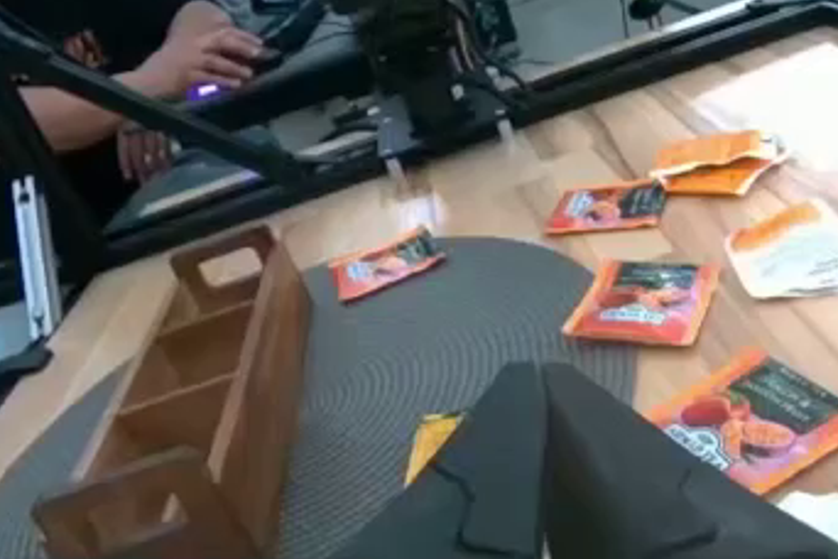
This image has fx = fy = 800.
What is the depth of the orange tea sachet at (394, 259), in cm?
56.1
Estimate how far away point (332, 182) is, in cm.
74.2
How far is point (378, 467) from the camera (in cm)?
36.8
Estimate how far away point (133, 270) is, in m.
0.73
